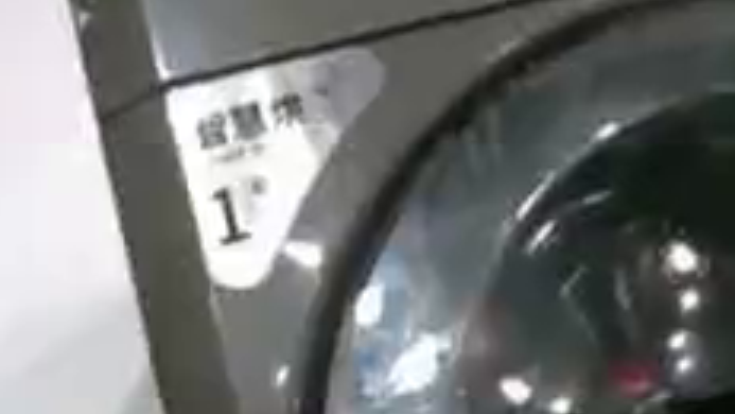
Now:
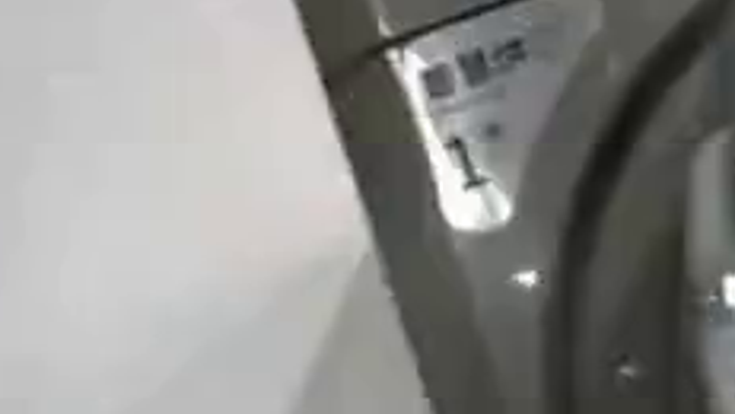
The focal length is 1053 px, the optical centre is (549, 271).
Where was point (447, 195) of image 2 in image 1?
[206, 248]
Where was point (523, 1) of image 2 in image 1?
[304, 58]
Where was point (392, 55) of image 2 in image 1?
[168, 100]
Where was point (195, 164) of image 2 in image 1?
[25, 175]
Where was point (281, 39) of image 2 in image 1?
hidden
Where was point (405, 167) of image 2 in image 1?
[169, 215]
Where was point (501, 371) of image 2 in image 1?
out of view
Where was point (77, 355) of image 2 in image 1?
out of view
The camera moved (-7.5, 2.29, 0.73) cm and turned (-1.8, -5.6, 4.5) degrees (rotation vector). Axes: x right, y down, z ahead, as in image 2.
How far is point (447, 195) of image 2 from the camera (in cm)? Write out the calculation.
Same point in image 1: (206, 248)
Lens distortion: small
With the camera's turn undone = (206, 248) rotated by (1.8, 5.6, -4.5) degrees = (314, 238)
Parallax in x = 314 - 447 = -133 px
Pixels from centre = 314 - 549 = -235 px
Depth = (focal length * move right - pixels from centre * move ahead) / parallax = (1053 * (-7.5) - (-235) * 0.73) / (-133) = (-7897.5 - (-171.55)) / (-133) = -7725.95 / (-133) = 58.1 cm
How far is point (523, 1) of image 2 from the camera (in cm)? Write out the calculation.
Same point in image 1: (304, 58)
Lens distortion: small
With the camera's turn undone = (304, 58) rotated by (1.8, 5.6, -4.5) degrees = (392, 43)
Parallax in x = 392 - 523 = -131 px
Pixels from centre = 392 - 549 = -157 px
Depth = (focal length * move right - pixels from centre * move ahead) / parallax = (1053 * (-7.5) - (-157) * 0.73) / (-131) = (-7897.5 - (-114.61)) / (-131) = -7782.89 / (-131) = 59.4 cm
